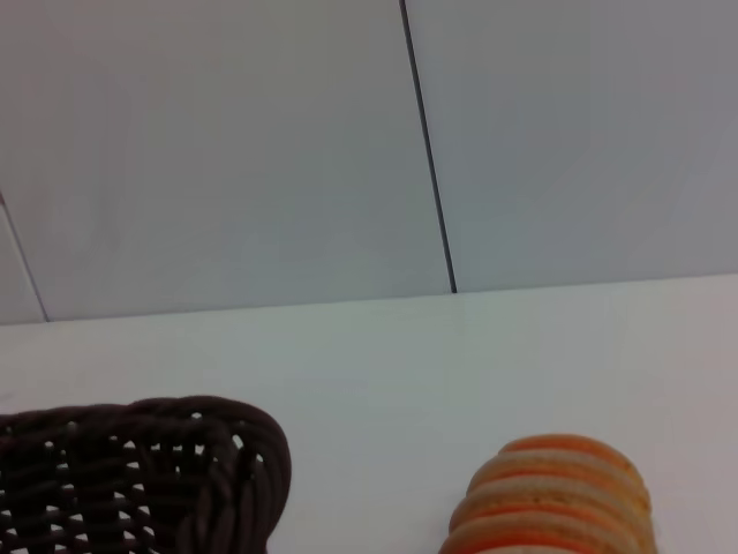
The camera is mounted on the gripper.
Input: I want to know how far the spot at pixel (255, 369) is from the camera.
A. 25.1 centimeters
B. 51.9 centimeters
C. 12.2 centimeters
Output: B
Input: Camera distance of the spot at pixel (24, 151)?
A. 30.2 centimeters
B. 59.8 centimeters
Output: B
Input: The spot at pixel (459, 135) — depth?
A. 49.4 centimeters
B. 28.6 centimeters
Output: A
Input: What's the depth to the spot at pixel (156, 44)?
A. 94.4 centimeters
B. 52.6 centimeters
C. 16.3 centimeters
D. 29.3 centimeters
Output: B
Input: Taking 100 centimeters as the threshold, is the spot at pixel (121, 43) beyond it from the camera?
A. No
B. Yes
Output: A
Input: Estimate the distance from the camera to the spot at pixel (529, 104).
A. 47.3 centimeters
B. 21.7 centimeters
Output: A
